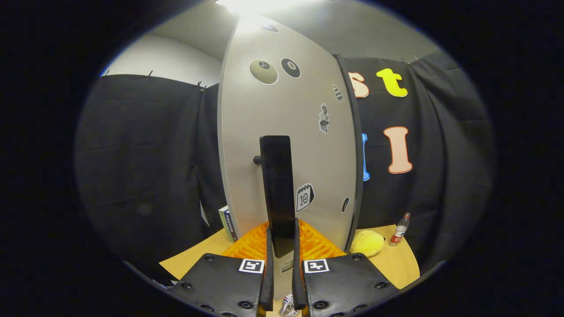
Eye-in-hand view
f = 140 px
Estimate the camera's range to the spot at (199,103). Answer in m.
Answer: 1.029
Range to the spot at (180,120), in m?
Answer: 0.895
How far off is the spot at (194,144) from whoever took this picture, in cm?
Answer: 100.3
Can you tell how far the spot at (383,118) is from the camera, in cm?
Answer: 66.1
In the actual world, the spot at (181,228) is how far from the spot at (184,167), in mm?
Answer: 546
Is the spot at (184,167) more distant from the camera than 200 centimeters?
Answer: No
